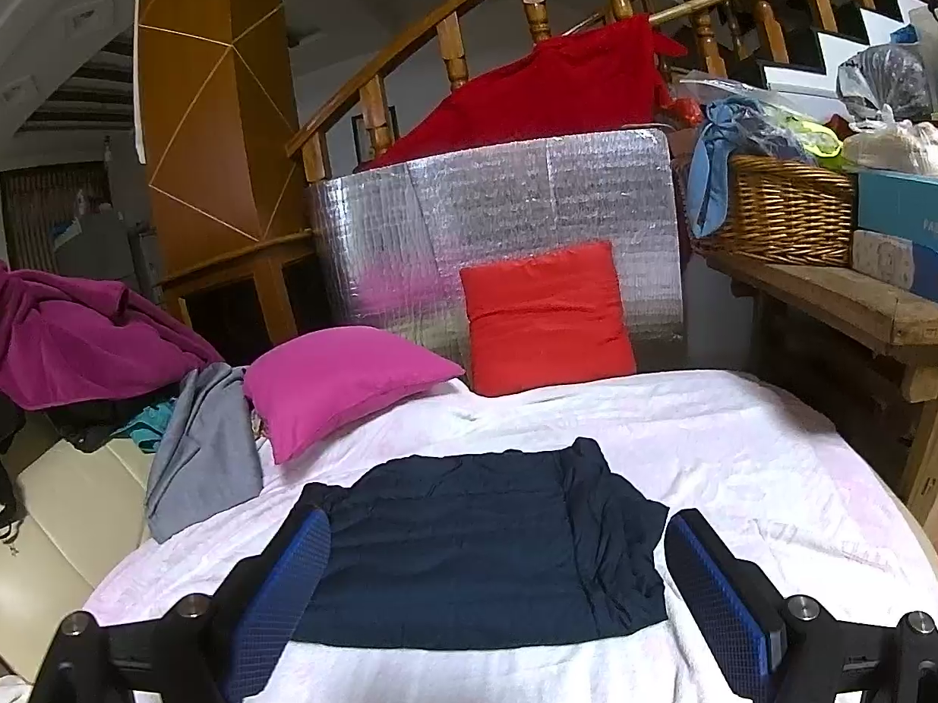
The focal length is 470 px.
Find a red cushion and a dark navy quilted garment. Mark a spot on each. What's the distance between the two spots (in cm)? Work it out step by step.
Red cushion: pixel (544, 315), depth ~ 116.0 cm
Dark navy quilted garment: pixel (485, 550), depth ~ 55.7 cm
Difference across the image ~ 39.7 cm
Depth difference = 116.0 - 55.7 = 60.3 cm
Straight-line distance = sqrt(difference across the image**2 + depth difference**2) = sqrt(39.7**2 + 60.3**2) = 72.2 cm
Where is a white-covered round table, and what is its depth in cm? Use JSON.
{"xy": [753, 466], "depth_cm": 65.3}
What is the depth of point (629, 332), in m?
1.305
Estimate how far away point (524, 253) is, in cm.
124.8
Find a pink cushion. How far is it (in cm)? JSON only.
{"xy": [340, 382], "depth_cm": 86.3}
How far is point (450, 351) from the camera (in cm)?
137.9
